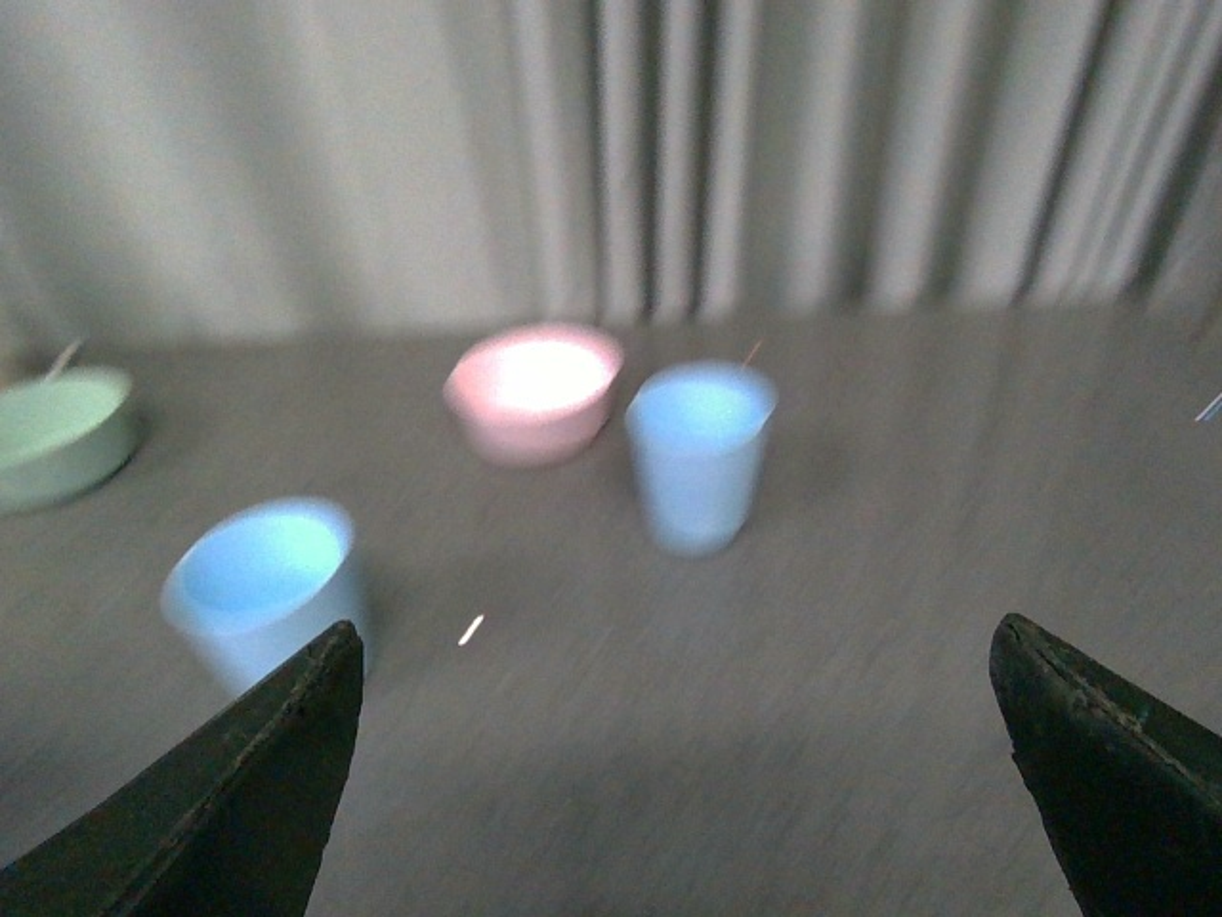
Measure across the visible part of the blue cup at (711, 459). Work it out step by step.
Real size ≈ 7.3 cm
Edges: (630, 440), (758, 470)
Size in the image = √((758 - 630)² + (470 - 440)²) = 131 px
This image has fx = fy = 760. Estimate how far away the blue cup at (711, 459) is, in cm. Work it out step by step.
Depth = focal length × real size / size in the image = 760 × 7.3 / 131 = 42.4 cm
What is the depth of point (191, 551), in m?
0.342
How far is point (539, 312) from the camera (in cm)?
72.4
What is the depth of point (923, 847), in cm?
29.7
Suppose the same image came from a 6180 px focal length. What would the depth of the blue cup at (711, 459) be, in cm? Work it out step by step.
Depth = focal length × real size / size in the image = 6180 × 7.3 / 131 = 344.4 cm
